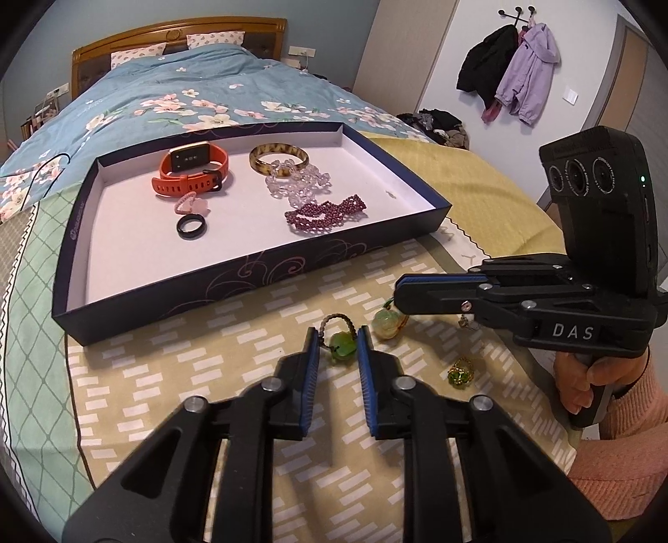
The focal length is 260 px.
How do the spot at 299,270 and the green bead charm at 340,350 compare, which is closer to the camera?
The green bead charm at 340,350.
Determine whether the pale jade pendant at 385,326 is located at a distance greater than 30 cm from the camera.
Nope.
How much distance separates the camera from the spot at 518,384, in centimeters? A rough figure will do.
14 cm.
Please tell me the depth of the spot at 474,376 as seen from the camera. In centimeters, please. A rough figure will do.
14 cm.
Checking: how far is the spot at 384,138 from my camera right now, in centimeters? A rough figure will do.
35 cm.
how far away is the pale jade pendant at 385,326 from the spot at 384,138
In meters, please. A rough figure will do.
0.32 m.
